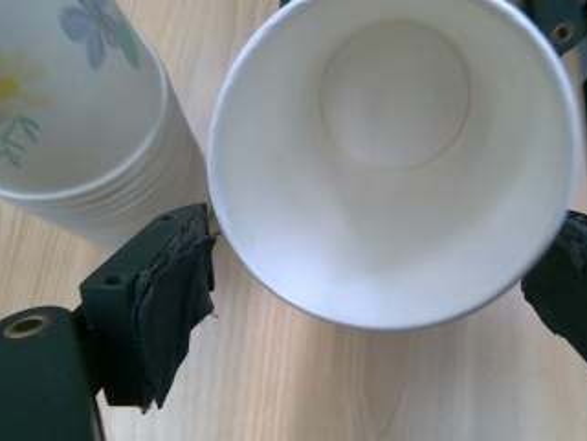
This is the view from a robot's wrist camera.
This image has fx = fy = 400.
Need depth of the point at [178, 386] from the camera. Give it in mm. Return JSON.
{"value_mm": 201}
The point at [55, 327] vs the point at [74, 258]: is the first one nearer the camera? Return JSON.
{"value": true}
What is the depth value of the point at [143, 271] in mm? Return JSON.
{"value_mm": 72}
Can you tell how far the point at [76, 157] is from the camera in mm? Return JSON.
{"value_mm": 118}
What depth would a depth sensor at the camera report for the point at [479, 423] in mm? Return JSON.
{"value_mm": 195}
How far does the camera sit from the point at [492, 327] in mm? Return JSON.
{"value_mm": 209}
